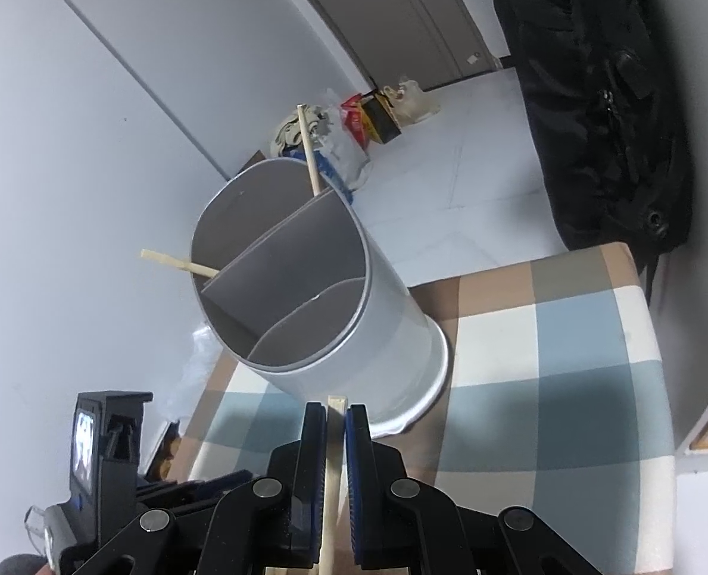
quick check: the point at (507, 284) or the point at (122, 133) closer to cam? The point at (507, 284).
quick check: the point at (320, 98) or the point at (515, 478) closer to cam? The point at (515, 478).
quick check: the point at (253, 309) or the point at (322, 348) closer to cam? The point at (322, 348).
How far from the camera would you say the point at (545, 60) is? (in inches) 8.6 inches.
How far is the point at (320, 98) away from the point at (515, 478)? (in inches) 84.8 inches.
